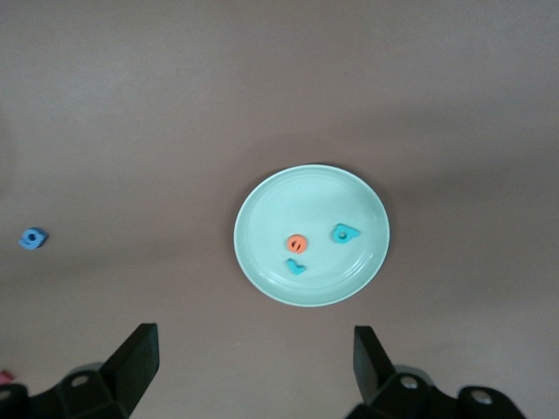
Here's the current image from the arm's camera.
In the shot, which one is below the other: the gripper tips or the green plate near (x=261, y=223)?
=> the gripper tips
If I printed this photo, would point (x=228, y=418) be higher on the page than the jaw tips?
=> no
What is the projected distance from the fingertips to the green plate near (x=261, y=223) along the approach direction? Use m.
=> 0.284 meters
